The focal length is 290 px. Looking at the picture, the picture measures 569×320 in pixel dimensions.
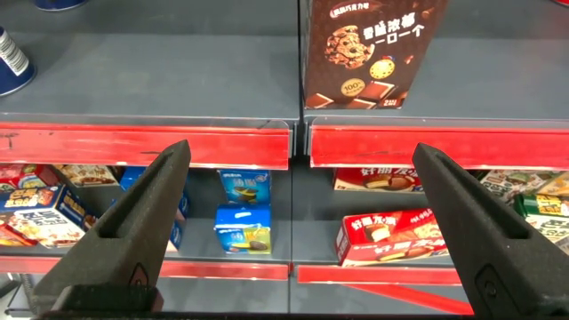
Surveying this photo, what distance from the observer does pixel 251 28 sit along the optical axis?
0.351 meters

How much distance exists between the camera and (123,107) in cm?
27.4

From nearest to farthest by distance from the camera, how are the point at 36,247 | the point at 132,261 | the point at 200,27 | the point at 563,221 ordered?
1. the point at 132,261
2. the point at 200,27
3. the point at 563,221
4. the point at 36,247

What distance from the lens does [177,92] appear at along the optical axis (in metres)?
0.286

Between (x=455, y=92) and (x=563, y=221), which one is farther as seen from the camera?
(x=563, y=221)

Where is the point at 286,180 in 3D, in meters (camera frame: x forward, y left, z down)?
(0.681, -0.009, 0.050)

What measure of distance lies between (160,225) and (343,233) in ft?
1.526

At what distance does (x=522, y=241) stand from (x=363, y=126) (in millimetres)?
185

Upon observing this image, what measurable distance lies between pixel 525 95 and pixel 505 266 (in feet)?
0.904

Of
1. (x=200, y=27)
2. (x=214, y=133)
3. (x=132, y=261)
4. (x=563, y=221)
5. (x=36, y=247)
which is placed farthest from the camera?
(x=36, y=247)

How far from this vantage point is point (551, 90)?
27.3 centimetres

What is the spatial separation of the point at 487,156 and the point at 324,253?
0.386 meters

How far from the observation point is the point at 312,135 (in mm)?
256

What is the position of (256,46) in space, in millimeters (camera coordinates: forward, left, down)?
(328, 30, -128)

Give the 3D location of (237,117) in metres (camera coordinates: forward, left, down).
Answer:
(0.262, 0.040, -0.038)

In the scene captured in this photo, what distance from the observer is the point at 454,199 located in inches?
3.75

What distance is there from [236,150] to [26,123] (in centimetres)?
19.6

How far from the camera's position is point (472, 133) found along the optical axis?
25.2cm

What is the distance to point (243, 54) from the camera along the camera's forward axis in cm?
31.9

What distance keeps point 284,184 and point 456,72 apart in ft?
1.463

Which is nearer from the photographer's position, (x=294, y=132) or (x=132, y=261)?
(x=132, y=261)

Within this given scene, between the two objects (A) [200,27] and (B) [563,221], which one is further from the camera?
(B) [563,221]

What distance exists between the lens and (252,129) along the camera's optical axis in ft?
0.849
